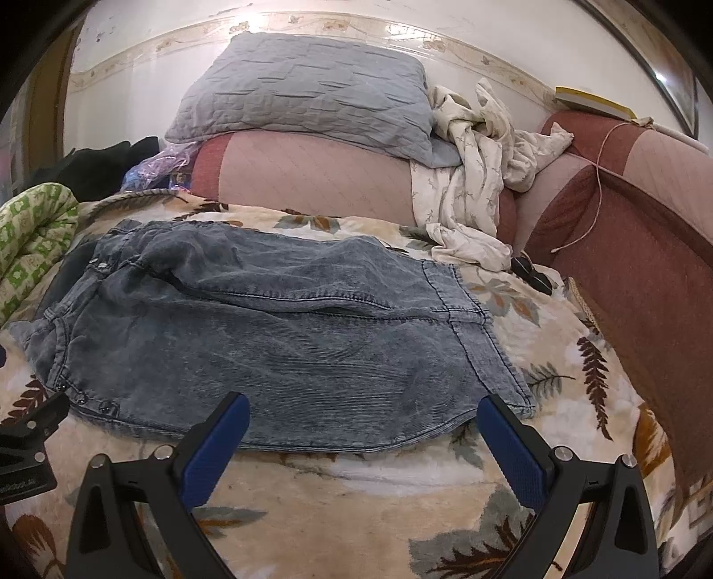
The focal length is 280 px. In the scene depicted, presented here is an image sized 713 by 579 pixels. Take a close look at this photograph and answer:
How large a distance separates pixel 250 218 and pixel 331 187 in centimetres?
17.5

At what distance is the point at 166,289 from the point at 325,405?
22.5 centimetres

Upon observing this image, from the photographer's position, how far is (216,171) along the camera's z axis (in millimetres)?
479

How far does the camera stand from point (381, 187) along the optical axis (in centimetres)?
52.6

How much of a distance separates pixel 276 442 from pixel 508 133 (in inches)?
28.79

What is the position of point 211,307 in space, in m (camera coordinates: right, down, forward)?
(-0.160, -0.007, 0.262)

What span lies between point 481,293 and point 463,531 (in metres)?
0.362

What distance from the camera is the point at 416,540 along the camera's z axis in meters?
0.140

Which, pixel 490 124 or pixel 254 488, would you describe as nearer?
pixel 254 488

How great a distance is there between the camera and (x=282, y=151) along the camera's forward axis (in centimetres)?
48.5

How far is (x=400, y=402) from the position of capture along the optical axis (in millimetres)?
230

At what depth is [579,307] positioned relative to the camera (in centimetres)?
45.4

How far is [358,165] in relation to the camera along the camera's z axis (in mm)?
509

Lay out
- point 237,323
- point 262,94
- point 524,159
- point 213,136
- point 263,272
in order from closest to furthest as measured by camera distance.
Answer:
point 237,323, point 263,272, point 262,94, point 213,136, point 524,159

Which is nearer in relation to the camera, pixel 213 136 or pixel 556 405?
pixel 556 405

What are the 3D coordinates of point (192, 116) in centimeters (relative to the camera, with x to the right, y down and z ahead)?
(-37.5, -43.9, 40.3)

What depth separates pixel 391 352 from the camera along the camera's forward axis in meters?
0.278
